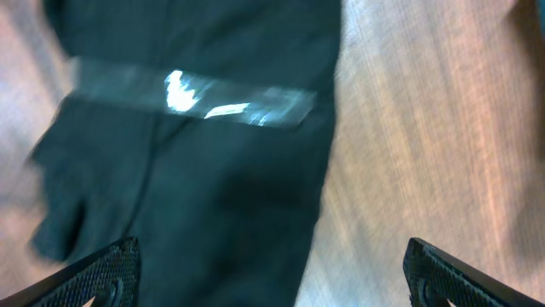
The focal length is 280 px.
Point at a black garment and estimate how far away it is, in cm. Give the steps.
Position in the image: (203, 186)
Opposite edges: (33, 153), (328, 153)
Span in pixels = 328 - 33 = 295 px
True span ~ 16.9 cm
Distance = focal length * true span / span in pixels = 280 * 16.9 / 295 = 16.0 cm
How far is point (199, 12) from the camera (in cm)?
14.6
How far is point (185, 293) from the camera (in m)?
0.167
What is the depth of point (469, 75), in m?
0.151
